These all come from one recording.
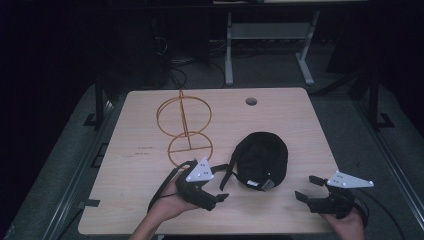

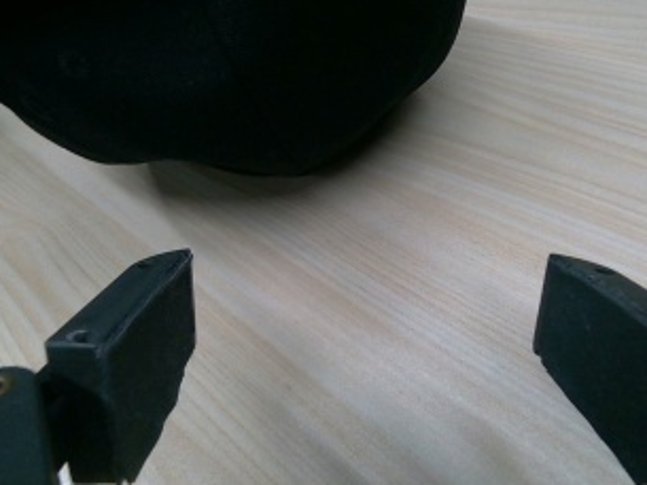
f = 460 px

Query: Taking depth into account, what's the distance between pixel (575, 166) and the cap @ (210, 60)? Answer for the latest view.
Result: 0.143 m.
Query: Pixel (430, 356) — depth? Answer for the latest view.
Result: 0.135 m.
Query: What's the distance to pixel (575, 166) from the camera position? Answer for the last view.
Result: 0.180 m.
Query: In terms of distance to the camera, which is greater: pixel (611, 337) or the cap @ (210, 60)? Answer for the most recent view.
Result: The cap @ (210, 60).
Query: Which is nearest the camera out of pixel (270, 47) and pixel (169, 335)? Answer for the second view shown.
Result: Pixel (169, 335).
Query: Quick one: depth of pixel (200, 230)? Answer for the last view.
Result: 0.180 m.
